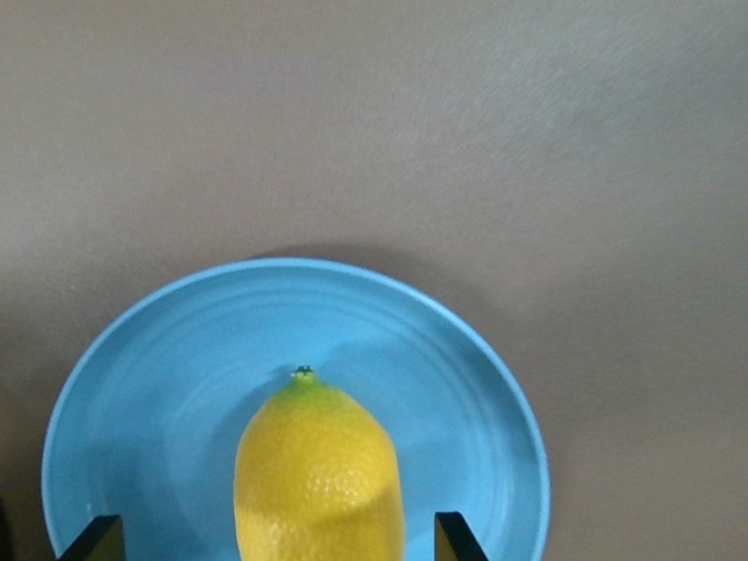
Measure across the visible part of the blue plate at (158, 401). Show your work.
Real size: about 18.9 cm
Opposite edges: (44, 456), (544, 456)
Size in the image = 544 - 44 = 500 px
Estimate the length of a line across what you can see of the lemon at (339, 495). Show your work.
Real size: about 5.6 cm
Opposite edges: (235, 495), (399, 495)
Size in the image = 399 - 235 = 164 px
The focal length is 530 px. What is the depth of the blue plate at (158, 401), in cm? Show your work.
Depth = focal length * real size / size in the image = 530 * 18.9 / 500 = 20.0 cm
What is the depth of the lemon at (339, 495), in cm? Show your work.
Depth = focal length * real size / size in the image = 530 * 5.6 / 164 = 18.1 cm
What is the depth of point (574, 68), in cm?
19.0
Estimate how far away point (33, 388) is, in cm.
22.9
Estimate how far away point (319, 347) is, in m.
0.209
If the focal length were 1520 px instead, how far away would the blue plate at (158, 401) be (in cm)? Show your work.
Depth = focal length * real size / size in the image = 1520 * 18.9 / 500 = 57.5 cm
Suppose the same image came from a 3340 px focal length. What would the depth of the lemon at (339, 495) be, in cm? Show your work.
Depth = focal length * real size / size in the image = 3340 * 5.6 / 164 = 114.0 cm
